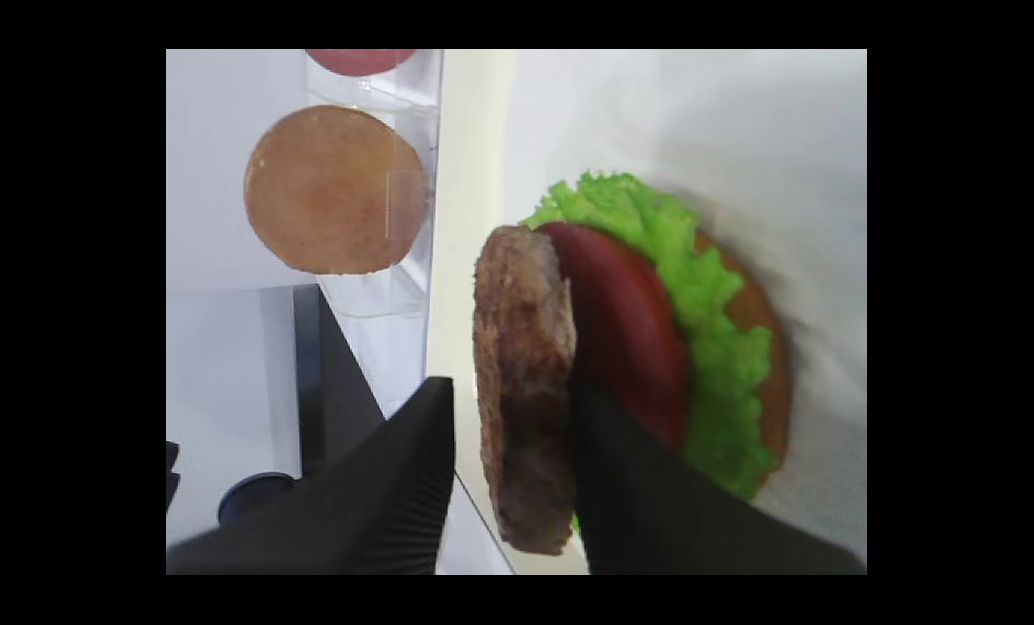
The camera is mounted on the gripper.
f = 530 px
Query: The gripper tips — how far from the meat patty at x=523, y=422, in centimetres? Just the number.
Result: 0.8
